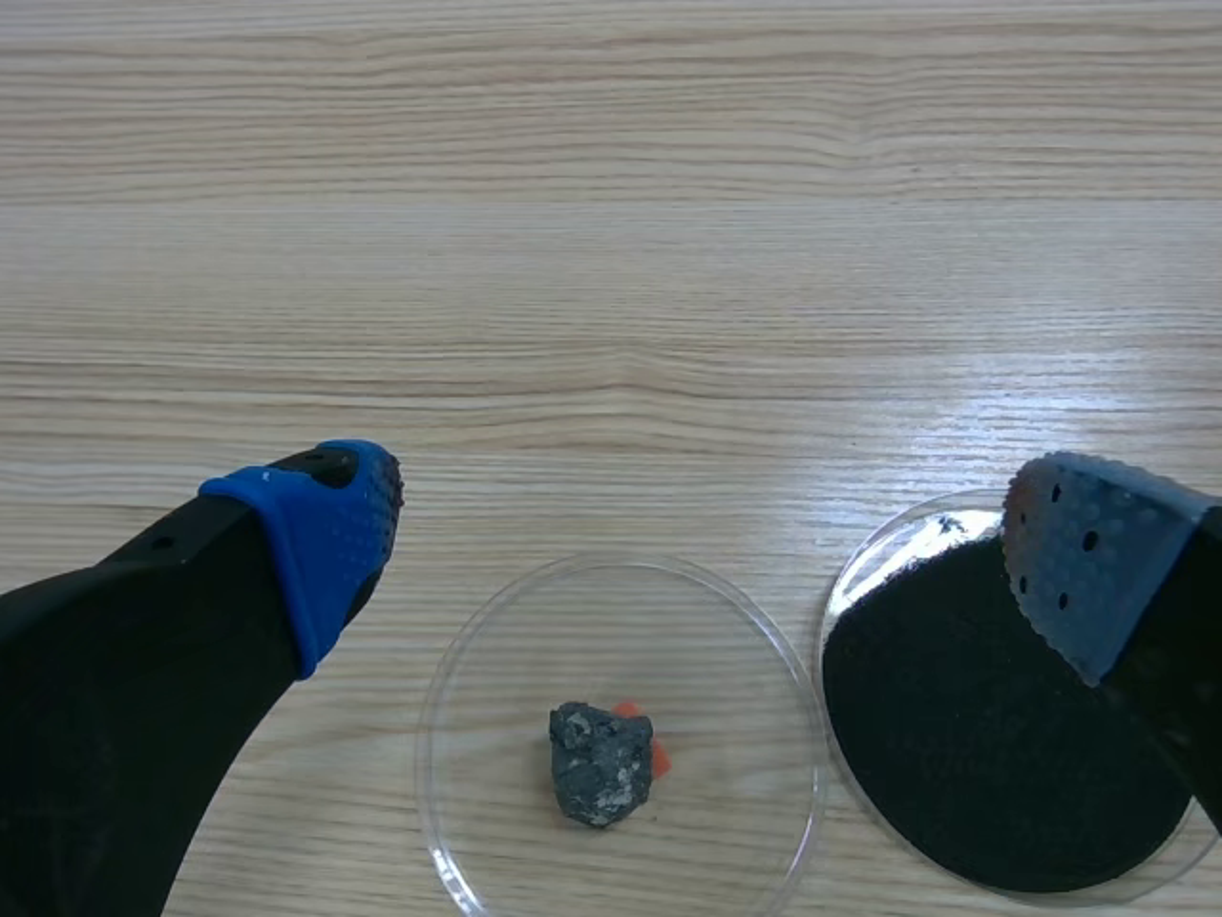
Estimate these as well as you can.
the grey mineral at (602, 763) width (real) (inches) ... 0.8
the grey mineral at (602, 763) distance from viewpoint (inches) ... 6.2
